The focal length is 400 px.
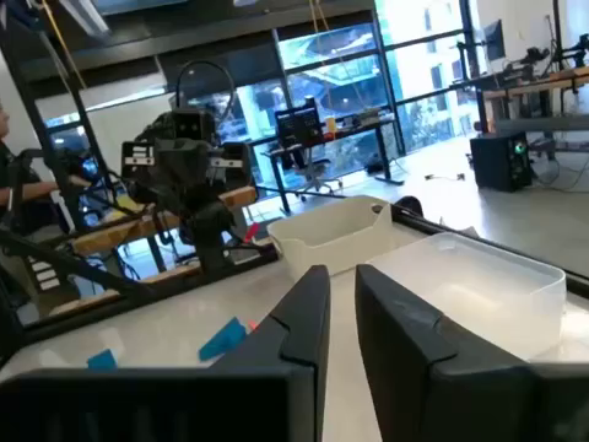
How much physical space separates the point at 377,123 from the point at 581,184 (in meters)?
2.261

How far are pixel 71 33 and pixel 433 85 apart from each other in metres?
4.062

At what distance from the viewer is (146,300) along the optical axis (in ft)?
2.415

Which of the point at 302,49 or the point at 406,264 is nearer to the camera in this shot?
the point at 406,264

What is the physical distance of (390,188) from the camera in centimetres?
443.7

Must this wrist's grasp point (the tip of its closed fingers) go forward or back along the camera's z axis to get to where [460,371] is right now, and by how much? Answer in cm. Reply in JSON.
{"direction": "back", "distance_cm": 5.3}

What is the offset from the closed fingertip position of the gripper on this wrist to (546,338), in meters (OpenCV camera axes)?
(0.211, 0.087, 0.238)

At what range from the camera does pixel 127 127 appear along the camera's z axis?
14.765 feet

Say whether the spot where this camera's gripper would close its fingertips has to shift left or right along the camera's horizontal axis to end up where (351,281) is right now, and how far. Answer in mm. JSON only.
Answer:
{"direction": "right", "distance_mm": 70}

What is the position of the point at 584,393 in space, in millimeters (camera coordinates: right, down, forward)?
(26, 16, 35)

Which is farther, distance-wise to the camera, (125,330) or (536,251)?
(536,251)

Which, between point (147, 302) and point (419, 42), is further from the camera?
point (419, 42)

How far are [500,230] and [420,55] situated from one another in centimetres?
283.5

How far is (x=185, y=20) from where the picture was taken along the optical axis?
14.435ft

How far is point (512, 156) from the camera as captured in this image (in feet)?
10.718

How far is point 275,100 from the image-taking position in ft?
15.282

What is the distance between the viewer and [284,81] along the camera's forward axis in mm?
4628

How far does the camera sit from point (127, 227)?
66.84 inches

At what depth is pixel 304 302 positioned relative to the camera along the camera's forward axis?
0.082m

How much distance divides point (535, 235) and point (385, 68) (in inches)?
115.02

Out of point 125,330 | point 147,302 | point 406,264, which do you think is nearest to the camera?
point 406,264

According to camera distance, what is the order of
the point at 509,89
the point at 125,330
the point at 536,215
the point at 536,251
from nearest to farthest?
the point at 125,330 → the point at 536,251 → the point at 536,215 → the point at 509,89

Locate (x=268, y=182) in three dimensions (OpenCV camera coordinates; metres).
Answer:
(-0.302, -0.450, 4.683)

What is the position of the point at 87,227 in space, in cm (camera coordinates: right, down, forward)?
(-94.9, 3.1, 187.3)

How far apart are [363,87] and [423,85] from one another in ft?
2.418

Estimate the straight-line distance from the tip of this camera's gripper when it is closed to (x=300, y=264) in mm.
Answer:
506

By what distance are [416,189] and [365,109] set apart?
1182mm
